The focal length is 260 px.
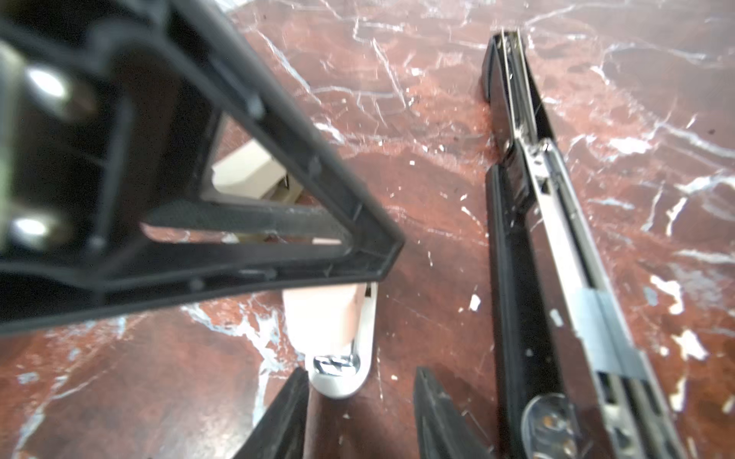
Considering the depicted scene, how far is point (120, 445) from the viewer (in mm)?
104

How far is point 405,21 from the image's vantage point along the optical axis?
0.32 meters

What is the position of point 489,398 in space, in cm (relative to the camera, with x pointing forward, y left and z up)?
(10.1, -5.2, -6.2)

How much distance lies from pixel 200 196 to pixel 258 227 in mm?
20

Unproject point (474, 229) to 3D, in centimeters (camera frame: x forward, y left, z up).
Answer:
(14.6, -6.6, 0.1)

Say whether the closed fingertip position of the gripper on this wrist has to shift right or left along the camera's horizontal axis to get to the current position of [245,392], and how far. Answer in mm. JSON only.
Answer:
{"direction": "left", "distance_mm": 47}

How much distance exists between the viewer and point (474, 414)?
99mm

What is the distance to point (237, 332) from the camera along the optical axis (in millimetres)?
125

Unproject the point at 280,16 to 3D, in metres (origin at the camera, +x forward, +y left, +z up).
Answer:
(0.378, 0.114, 0.294)

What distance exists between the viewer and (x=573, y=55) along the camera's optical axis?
0.24 meters

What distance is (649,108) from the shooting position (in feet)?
0.62

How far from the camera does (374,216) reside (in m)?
0.07

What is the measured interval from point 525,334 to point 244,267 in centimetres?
10.9

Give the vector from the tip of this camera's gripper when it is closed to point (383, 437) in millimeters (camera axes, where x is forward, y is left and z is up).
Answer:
(3, -11, -23)

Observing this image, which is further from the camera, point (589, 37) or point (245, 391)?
point (589, 37)

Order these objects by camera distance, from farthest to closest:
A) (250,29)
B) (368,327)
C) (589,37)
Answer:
(250,29), (589,37), (368,327)

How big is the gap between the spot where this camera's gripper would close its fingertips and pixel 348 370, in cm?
1.3

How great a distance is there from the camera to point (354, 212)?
0.208ft

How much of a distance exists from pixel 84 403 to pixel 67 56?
147mm

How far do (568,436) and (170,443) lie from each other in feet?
0.48

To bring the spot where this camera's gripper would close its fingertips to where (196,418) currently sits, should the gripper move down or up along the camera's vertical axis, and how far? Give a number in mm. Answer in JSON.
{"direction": "down", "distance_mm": 22}

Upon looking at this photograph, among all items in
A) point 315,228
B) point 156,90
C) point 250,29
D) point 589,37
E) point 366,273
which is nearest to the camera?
point 156,90

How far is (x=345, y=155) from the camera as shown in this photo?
0.628 feet

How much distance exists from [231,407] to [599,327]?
5.42 inches

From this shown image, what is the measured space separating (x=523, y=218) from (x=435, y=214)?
0.04 metres

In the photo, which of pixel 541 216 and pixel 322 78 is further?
pixel 322 78

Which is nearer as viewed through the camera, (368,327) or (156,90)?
(156,90)
